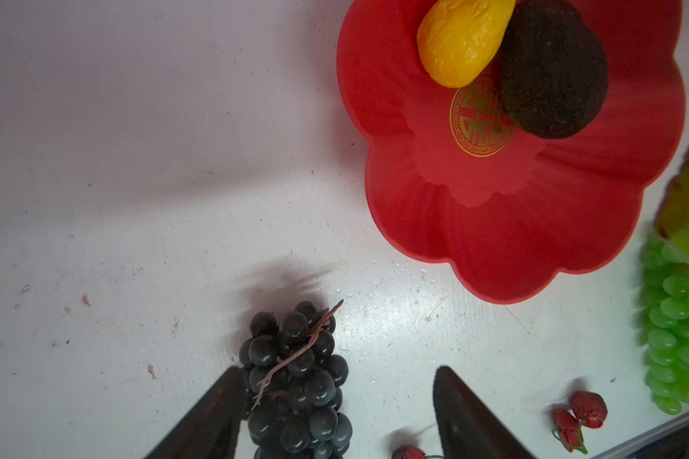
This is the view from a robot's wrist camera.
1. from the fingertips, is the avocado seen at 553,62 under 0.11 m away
No.
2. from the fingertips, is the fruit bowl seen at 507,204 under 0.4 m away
Yes.
